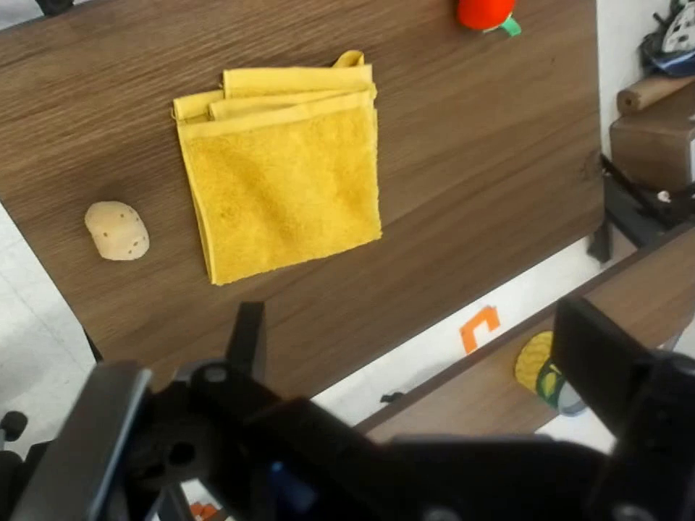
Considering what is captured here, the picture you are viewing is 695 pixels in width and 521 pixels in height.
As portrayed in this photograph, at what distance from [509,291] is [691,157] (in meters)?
0.62

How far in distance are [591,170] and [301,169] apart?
1.279ft

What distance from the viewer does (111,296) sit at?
46.3cm

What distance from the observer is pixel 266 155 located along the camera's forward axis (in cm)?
48.0

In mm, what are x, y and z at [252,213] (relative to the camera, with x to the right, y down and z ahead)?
(-90, -45, 496)

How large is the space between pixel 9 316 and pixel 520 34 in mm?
1184

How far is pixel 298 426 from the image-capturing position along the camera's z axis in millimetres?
89

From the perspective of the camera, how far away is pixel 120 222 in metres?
0.42

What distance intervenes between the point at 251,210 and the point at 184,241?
0.07 m

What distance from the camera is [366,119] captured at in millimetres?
511

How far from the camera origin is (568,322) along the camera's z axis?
15.0cm

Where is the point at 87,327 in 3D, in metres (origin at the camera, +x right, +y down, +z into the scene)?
(-0.232, 0.060, 0.463)

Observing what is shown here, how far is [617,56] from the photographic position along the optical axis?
1.58 m

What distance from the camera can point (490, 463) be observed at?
8.7 cm

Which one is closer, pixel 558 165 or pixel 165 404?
pixel 165 404

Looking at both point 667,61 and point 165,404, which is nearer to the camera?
point 165,404

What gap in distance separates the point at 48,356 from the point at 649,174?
170.4cm

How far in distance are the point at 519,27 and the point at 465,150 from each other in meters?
0.13

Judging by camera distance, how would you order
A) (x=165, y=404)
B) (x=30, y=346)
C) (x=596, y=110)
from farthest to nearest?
(x=30, y=346), (x=596, y=110), (x=165, y=404)

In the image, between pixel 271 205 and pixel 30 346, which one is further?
pixel 30 346

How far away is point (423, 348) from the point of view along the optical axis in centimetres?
167.4

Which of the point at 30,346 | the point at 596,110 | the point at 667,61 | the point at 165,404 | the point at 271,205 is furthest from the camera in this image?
the point at 667,61

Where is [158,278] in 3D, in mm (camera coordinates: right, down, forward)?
(-172, 17, 477)
